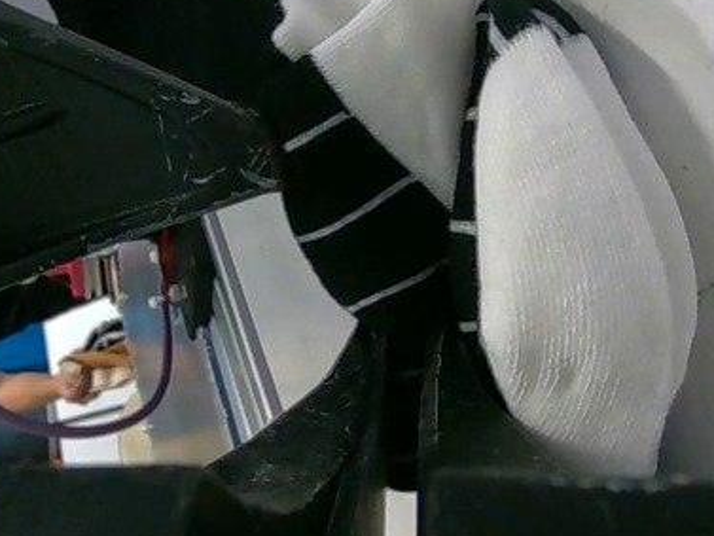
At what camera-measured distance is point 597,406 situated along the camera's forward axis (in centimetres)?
8.9

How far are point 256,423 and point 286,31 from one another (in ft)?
0.858

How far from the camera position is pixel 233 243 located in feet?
1.174

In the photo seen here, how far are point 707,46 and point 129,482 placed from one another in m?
0.086

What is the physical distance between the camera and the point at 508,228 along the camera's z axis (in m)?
0.092

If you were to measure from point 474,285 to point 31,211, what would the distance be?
77 mm

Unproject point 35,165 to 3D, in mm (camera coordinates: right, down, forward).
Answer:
(-53, -17, 129)

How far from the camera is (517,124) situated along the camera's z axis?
0.092 meters

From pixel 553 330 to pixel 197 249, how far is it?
1.112 ft

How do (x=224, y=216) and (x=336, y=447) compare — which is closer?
(x=336, y=447)

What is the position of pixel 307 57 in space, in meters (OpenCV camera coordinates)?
(-0.007, -0.033, 0.116)

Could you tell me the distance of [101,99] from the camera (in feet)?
0.398

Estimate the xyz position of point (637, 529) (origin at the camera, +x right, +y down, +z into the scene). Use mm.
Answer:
(12, 11, 31)

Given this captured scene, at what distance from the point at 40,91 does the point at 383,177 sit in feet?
0.183

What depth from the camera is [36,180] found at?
130mm

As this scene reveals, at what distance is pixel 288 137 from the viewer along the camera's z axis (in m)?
0.121

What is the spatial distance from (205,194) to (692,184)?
76 mm

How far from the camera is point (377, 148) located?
11.9 cm

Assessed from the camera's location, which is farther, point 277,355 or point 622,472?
point 277,355

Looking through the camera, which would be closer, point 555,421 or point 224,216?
point 555,421

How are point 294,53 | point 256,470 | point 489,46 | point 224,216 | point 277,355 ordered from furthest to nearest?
point 224,216, point 277,355, point 294,53, point 489,46, point 256,470

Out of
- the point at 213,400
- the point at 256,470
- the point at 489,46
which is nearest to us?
the point at 256,470

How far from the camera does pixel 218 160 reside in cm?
12.3
